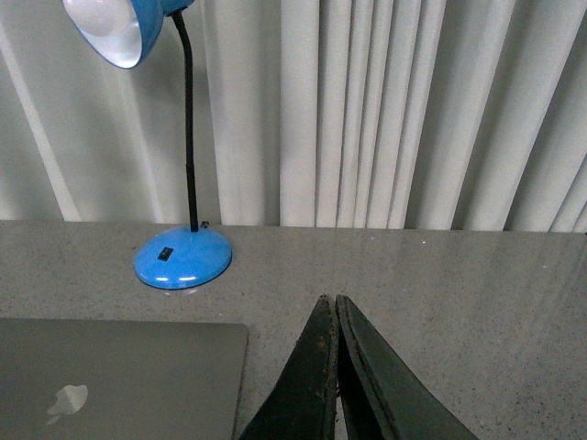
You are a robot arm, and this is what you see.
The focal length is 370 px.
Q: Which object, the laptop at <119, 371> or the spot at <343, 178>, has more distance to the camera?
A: The spot at <343, 178> is farther.
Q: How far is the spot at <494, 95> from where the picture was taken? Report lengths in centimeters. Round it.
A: I'd estimate 54 centimeters.
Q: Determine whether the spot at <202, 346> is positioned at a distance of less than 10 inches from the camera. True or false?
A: false
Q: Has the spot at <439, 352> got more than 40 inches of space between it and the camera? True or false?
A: false
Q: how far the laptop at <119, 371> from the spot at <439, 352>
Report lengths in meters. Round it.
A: Roughly 0.34 meters in a straight line.
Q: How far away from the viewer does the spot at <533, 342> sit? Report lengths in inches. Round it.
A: Around 16 inches.
